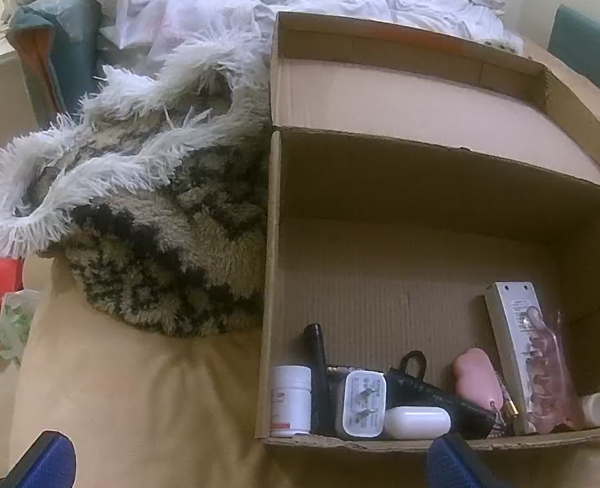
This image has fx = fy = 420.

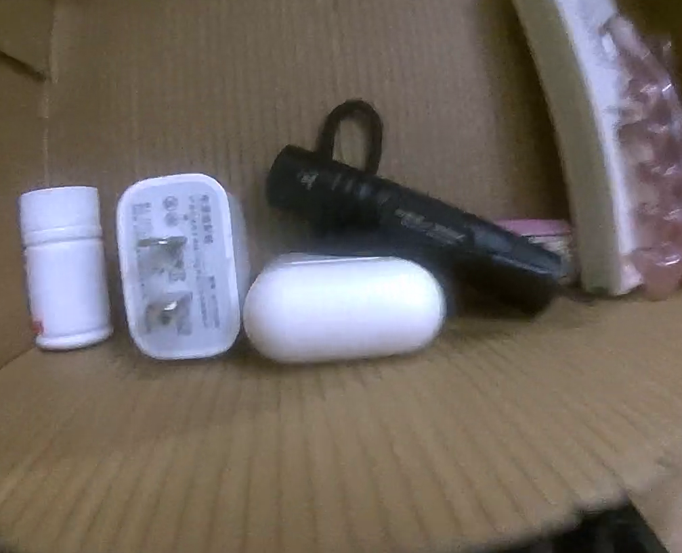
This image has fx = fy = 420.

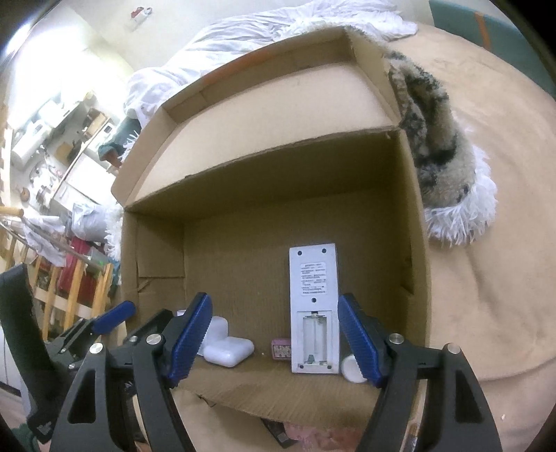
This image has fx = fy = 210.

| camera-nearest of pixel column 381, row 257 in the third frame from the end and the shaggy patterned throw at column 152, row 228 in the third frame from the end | The shaggy patterned throw at column 152, row 228 in the third frame from the end |
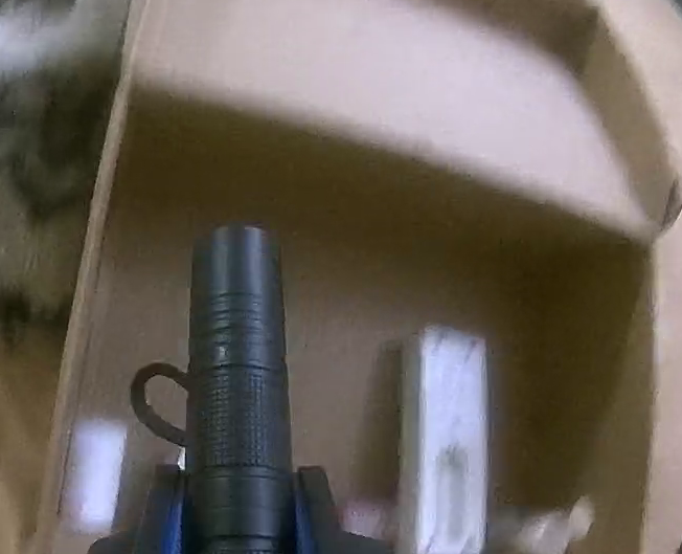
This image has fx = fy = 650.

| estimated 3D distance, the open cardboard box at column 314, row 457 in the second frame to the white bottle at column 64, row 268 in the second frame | 8.1 cm |
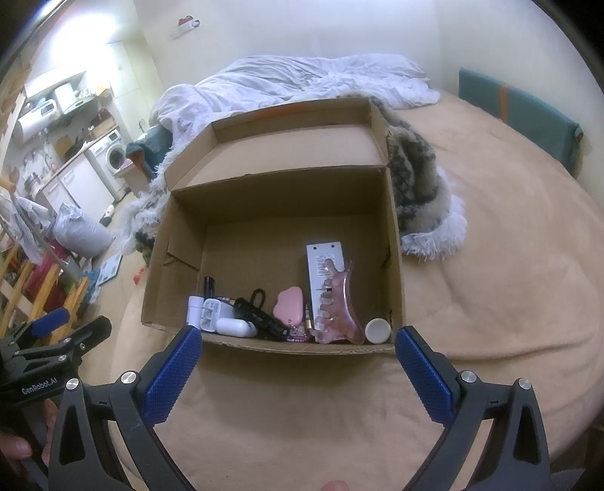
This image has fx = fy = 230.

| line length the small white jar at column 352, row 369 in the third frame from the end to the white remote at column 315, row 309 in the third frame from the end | 6.4 cm |
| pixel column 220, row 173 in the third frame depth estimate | 15.2 cm |
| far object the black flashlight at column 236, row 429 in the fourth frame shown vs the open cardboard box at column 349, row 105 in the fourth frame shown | The open cardboard box |
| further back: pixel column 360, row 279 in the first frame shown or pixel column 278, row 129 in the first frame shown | Pixel column 360, row 279 in the first frame shown |
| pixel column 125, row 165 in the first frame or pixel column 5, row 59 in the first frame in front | Pixel column 125, row 165 in the first frame |
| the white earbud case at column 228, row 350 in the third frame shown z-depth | 19.3 cm |
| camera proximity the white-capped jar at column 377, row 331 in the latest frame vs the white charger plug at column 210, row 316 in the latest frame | The white-capped jar |
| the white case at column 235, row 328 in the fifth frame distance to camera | 24.9 cm |
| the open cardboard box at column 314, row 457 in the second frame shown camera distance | 6.2 cm |
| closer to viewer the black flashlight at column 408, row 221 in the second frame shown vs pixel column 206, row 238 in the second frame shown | Pixel column 206, row 238 in the second frame shown |
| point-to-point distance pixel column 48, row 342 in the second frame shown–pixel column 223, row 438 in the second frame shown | 6.5 cm |
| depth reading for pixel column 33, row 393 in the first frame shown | 26.1 cm |
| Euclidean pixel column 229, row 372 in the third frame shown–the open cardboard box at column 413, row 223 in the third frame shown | 20.4 cm |
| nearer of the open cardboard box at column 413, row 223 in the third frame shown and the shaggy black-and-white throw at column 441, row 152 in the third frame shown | The open cardboard box |
